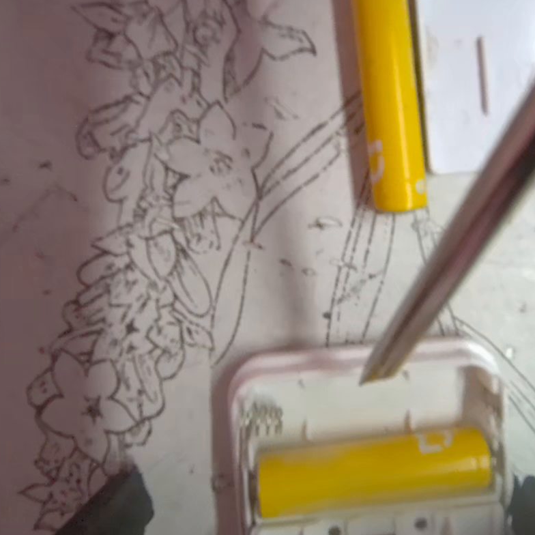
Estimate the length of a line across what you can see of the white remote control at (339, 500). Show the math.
Physical span ≈ 5.2 cm
Opposite edges: (234, 502), (508, 498)
Span in the image = sqrt((508 - 234)^2 + (502 - 498)^2) = 274 px
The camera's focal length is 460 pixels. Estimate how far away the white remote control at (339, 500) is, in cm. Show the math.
Depth = focal length * physical span / span in the image = 460 * 5.2 / 274 = 8.7 cm
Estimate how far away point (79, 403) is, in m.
0.095
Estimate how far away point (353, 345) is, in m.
0.096
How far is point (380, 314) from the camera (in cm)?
9.6
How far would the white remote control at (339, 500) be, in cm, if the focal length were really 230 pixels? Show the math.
Depth = focal length * physical span / span in the image = 230 * 5.2 / 274 = 4.4 cm
